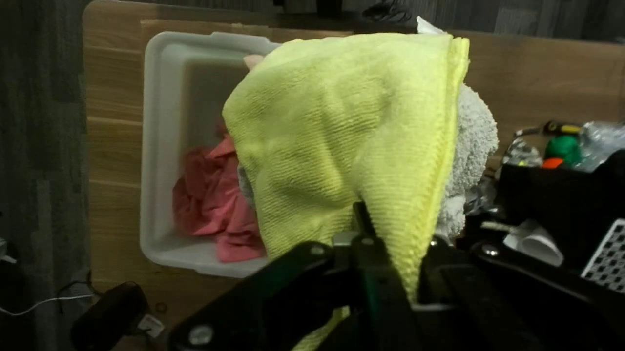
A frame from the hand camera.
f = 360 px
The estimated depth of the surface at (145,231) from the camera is 22.5 inches.
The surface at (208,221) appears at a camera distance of 24.8 inches.
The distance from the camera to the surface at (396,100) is 5.6 inches.
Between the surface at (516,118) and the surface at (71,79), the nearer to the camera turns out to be the surface at (516,118).
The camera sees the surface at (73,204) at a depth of 67.7 inches.
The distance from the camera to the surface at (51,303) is 72.2 inches.
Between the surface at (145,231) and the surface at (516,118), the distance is 34.1 inches.
